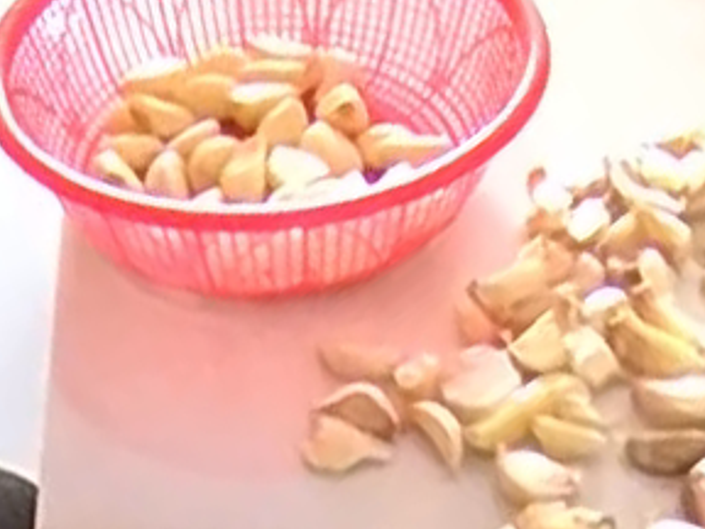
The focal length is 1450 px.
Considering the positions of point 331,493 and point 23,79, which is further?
point 23,79

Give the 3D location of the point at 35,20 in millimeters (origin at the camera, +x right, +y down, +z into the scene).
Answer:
(-106, -82, 482)

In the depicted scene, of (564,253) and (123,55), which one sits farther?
(123,55)

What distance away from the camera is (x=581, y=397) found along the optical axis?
0.42 metres

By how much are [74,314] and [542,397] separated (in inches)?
5.82

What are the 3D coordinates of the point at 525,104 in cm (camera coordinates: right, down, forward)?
(5.2, -4.8, 43.9)

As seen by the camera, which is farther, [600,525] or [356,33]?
[356,33]

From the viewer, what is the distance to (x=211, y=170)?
0.48 m

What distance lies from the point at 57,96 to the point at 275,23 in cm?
9.1

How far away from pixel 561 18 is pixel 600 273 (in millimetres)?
275

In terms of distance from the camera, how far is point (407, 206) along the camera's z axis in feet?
1.39

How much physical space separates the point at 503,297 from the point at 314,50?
0.14 meters

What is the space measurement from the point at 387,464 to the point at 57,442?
0.10 metres

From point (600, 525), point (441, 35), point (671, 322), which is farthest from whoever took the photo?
point (441, 35)

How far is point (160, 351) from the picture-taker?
0.45 m

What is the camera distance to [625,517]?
39.4 centimetres

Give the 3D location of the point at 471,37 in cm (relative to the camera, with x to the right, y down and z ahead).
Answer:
(4.1, -7.8, 50.5)

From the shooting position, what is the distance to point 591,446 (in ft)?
1.36

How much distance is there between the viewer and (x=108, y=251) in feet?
1.50

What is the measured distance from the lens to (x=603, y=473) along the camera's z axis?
40.5cm

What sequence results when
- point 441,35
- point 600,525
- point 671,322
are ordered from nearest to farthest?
point 600,525, point 671,322, point 441,35

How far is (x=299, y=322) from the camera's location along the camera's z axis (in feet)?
1.50

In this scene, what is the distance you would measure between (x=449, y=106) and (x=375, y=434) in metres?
0.15
